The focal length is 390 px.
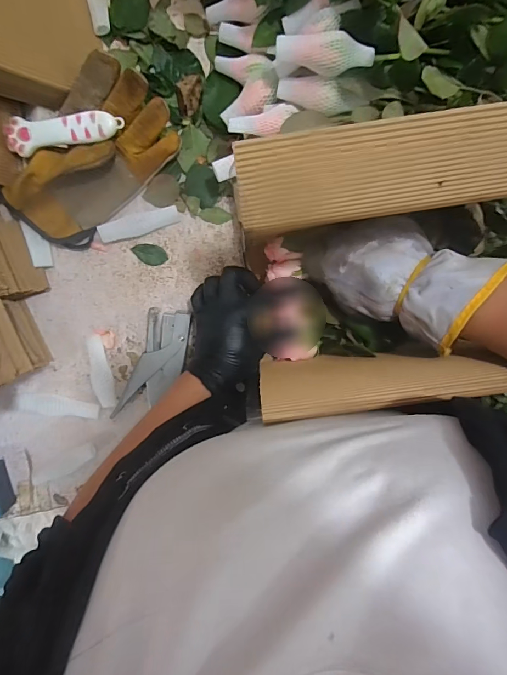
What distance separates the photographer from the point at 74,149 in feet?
1.27

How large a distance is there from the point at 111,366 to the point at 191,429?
0.646 feet

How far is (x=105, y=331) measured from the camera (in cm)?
45.8

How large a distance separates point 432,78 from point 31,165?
0.39 m

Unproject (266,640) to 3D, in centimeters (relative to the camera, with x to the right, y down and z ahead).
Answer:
(0.5, 11.6, 14.8)

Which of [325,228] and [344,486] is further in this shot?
[325,228]

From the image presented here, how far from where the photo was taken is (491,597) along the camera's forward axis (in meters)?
0.14

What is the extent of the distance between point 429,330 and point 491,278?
5.7 cm

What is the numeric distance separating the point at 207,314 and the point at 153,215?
0.14 m

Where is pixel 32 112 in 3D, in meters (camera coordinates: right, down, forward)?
(-0.233, -0.237, 0.406)

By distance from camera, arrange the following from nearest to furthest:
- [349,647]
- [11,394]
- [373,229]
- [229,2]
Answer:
[349,647] < [373,229] < [229,2] < [11,394]

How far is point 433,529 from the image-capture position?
6.23 inches

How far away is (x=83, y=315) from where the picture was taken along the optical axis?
1.509 ft

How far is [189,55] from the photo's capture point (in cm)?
42.0

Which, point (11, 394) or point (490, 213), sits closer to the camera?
point (490, 213)

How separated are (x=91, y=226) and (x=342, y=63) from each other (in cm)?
29.3

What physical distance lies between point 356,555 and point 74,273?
422 millimetres

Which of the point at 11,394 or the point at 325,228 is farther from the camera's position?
the point at 11,394

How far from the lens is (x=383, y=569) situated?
15.6cm

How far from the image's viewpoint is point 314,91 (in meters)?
0.36

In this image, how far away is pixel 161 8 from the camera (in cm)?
41.2

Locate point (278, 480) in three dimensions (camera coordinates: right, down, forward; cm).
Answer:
(1.2, 7.0, 18.8)

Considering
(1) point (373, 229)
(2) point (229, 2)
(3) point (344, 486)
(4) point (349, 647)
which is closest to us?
(4) point (349, 647)
